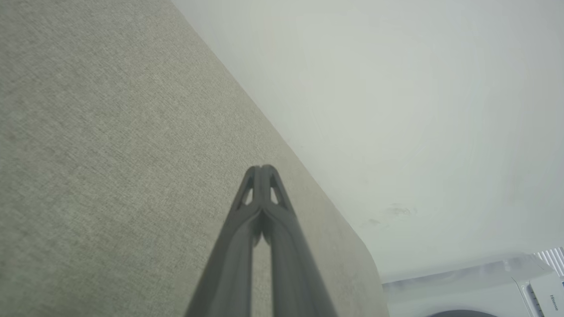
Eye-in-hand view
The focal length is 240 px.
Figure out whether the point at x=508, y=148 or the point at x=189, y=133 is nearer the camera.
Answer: The point at x=189, y=133.
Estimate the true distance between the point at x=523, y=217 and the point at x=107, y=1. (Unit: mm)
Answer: 1273 mm.
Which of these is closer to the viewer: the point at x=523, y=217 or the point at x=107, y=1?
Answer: The point at x=107, y=1.
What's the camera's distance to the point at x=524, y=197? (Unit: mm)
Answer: 810 mm.
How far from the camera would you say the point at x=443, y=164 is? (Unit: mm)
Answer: 737 mm.
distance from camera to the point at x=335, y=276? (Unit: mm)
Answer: 397 mm.
